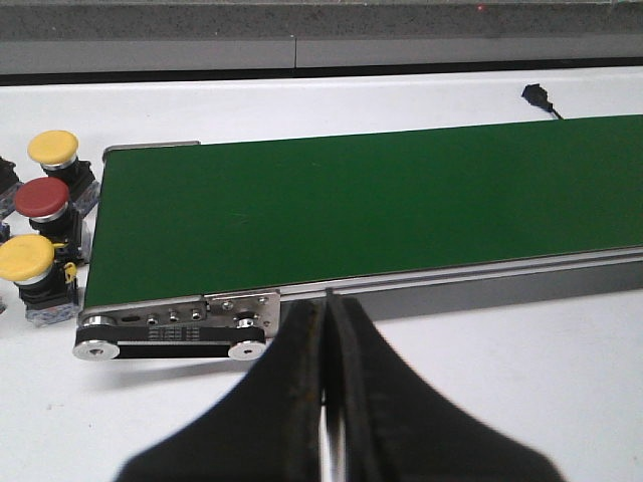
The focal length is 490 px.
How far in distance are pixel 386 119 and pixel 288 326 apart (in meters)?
0.51

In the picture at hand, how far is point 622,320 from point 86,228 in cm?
47.1

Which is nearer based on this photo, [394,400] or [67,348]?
[394,400]

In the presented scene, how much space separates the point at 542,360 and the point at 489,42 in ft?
1.32

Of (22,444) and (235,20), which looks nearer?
(22,444)

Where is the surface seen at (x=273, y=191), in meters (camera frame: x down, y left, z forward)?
(-0.024, 0.040, 0.403)

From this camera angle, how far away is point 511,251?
378 mm

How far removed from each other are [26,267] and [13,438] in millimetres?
116

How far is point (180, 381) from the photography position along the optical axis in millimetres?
371

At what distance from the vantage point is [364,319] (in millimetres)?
100

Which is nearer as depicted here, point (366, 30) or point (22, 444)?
point (22, 444)

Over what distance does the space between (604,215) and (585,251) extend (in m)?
0.05

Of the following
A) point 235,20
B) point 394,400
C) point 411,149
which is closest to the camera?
point 394,400

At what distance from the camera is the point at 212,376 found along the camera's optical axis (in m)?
0.38

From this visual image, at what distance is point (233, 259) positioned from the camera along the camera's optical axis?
14.10 inches

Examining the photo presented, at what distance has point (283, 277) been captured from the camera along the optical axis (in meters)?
0.35

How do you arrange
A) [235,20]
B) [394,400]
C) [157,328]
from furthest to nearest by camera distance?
[235,20] → [157,328] → [394,400]

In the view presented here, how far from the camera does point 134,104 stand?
0.56 m

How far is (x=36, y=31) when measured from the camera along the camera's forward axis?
0.52 meters

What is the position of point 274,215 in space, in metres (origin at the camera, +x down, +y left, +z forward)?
(-0.004, 0.038, 0.387)

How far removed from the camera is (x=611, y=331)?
42.1 centimetres

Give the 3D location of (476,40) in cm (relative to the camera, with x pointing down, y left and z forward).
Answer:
(-22.3, -19.0, 61.7)

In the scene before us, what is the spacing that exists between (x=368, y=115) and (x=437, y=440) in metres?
0.54
